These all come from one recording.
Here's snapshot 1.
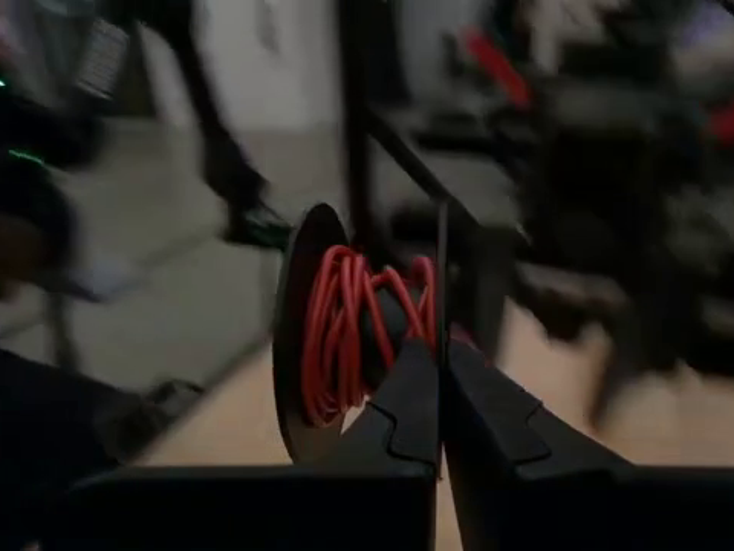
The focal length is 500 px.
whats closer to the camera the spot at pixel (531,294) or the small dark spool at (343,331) The small dark spool at (343,331) sits closer.
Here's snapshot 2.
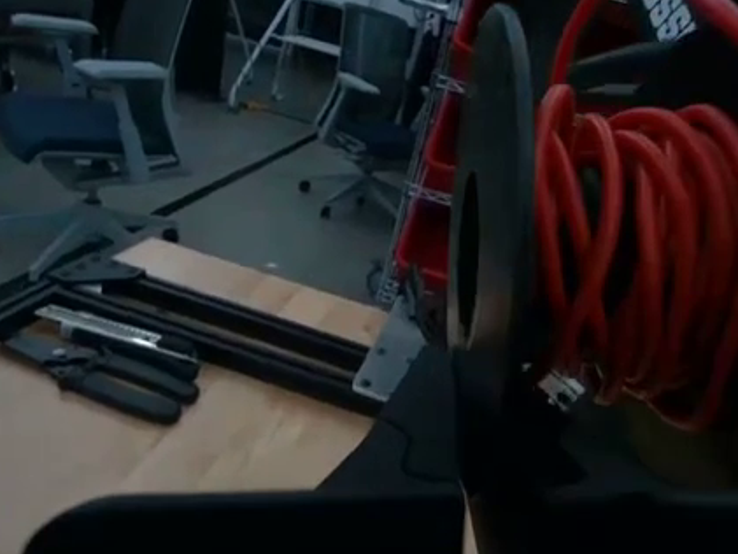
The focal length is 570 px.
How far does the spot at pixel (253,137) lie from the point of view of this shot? 3.915 m or so.
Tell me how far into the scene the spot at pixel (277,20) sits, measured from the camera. About 4.578 m.
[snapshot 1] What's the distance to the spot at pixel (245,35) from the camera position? Roughly 4.425 m from the viewpoint.
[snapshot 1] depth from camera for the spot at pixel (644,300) 0.205 m, roughly.
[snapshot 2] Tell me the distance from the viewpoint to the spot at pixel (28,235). 2.188 m.
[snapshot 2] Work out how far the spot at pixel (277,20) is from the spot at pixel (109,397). ~4.691 m
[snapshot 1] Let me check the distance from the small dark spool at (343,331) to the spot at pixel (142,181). Estimated: 4.632 m.
